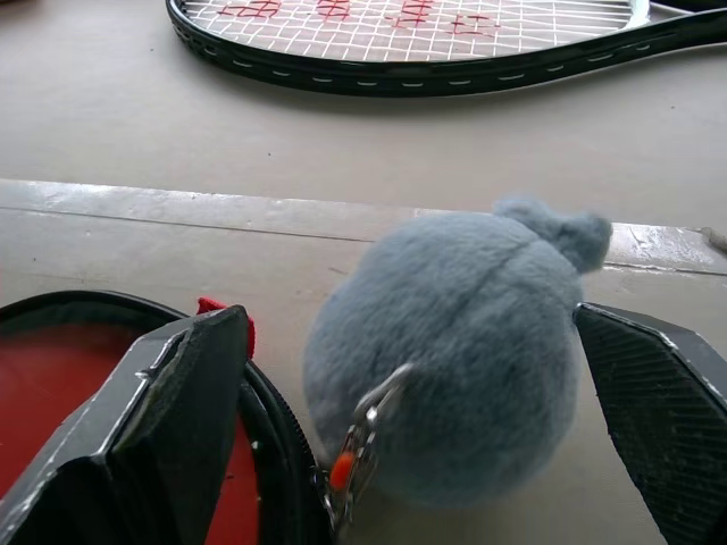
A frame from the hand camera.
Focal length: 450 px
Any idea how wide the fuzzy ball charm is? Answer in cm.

Roughly 5.8 centimetres.

